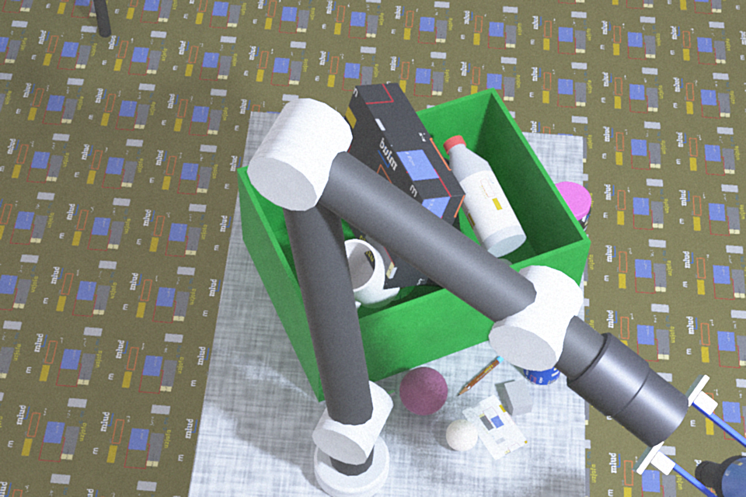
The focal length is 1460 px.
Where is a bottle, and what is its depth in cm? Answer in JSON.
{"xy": [484, 200], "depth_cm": 200.5}
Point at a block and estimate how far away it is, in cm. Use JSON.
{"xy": [517, 397], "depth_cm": 200.3}
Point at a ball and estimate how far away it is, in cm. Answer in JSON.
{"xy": [461, 435], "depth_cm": 194.9}
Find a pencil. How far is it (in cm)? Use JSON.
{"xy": [482, 374], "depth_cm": 204.1}
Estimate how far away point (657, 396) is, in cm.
153.3
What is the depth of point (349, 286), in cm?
160.8
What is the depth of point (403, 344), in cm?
198.7
